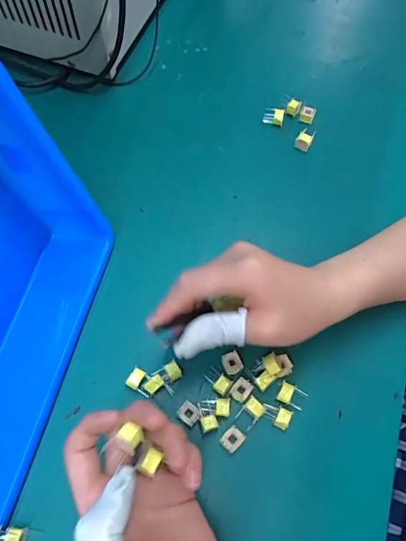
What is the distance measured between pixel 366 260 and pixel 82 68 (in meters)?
0.395

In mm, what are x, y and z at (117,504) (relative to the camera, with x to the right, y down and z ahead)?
(-44, 121, 206)

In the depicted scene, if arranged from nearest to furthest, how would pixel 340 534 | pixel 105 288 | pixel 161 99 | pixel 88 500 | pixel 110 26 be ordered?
1. pixel 88 500
2. pixel 340 534
3. pixel 105 288
4. pixel 110 26
5. pixel 161 99

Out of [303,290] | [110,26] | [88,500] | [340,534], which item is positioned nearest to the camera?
[88,500]

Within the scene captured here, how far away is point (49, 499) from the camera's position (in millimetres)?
301

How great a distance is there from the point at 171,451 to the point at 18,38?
490mm

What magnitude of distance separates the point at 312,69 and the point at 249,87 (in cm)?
8.2

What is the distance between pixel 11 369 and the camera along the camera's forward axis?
0.333 meters

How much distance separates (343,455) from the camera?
0.332 meters

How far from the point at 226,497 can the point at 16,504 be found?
15.4 cm

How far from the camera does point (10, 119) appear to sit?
0.260 meters

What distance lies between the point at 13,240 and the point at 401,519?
42.9 cm

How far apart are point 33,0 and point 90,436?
440 mm

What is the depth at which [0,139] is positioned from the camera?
0.921 feet

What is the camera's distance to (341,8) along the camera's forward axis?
1.818 ft

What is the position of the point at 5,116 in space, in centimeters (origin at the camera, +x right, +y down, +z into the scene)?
(-12.7, -9.9, 25.8)

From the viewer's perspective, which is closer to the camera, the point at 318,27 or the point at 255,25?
the point at 318,27

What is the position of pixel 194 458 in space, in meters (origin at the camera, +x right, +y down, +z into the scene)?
(-0.006, 0.121, 0.259)

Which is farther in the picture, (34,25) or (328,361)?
(34,25)

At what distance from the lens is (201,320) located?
0.887ft

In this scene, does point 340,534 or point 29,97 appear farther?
point 29,97

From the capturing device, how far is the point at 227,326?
0.890 feet

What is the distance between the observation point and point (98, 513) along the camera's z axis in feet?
0.669
